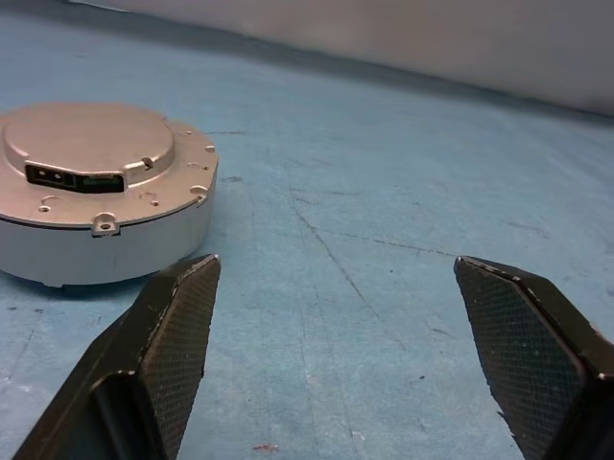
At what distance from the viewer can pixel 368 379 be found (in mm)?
137

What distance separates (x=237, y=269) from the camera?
0.167 metres

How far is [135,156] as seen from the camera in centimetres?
14.3

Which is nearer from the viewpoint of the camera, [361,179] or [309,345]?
[309,345]

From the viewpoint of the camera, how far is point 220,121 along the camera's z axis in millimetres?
289

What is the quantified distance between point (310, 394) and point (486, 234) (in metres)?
0.169

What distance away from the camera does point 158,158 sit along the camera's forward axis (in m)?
0.147

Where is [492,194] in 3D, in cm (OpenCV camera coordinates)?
(14.4, -3.0, 29.1)

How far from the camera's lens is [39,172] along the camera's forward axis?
12.8cm

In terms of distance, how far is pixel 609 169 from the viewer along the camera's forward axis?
0.405 m

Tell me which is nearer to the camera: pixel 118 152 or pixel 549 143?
pixel 118 152

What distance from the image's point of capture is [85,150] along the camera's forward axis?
0.455ft

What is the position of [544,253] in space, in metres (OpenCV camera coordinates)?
(0.150, 0.013, 0.237)

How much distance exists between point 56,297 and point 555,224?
30.6 centimetres

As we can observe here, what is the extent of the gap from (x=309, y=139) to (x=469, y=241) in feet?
0.468

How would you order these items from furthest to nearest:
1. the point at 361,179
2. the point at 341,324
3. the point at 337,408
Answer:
the point at 361,179
the point at 341,324
the point at 337,408

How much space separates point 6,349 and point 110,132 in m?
0.086

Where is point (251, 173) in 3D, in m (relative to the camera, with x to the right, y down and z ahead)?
(-0.034, -0.036, 0.236)

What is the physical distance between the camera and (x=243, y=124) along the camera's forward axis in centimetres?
29.5

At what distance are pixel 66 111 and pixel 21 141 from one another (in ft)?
0.102

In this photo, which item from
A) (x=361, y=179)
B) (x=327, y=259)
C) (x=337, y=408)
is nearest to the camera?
(x=337, y=408)

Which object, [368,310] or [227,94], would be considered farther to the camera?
[227,94]

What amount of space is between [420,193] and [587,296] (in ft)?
0.378
